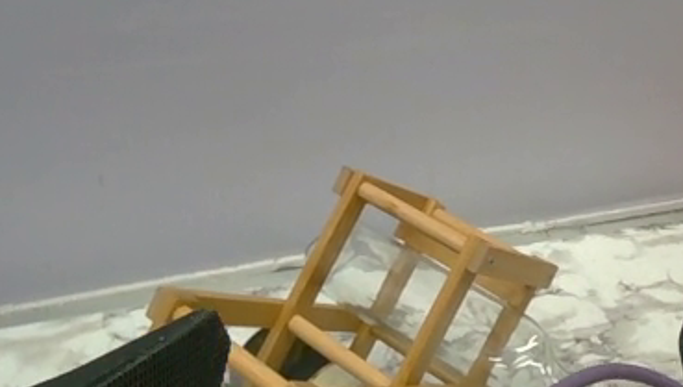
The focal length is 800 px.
How far into the scene is the spot at pixel (643,339), counting from the camera in millimeters? Reply in plain English.
Answer:
Around 722 mm.
Need to know how much deeper the spot at pixel (306,36) is than the spot at pixel (280,315). Measure in millimeters. Reply in plain English.
Answer:
Around 146 mm deeper.
Give the depth of the spot at pixel (406,367) relative to the camera. Measure in millimeters. Reply in plain English.
Answer:
It's roughly 506 mm from the lens.
What's the z-distance of the spot at pixel (441,60) from the camera in millimeters? Reply in plain English.
Answer:
About 743 mm from the camera.
Distance between the spot at pixel (643,339) and the spot at pixel (406,367) please
Measure in millimeters. Reply in plain English.
Answer:
About 327 mm apart.
What is the distance between the spot at pixel (310,128) and the spot at pixel (441,60), measured point to point in millimeters? Reply in plain English.
Answer:
About 139 mm apart.
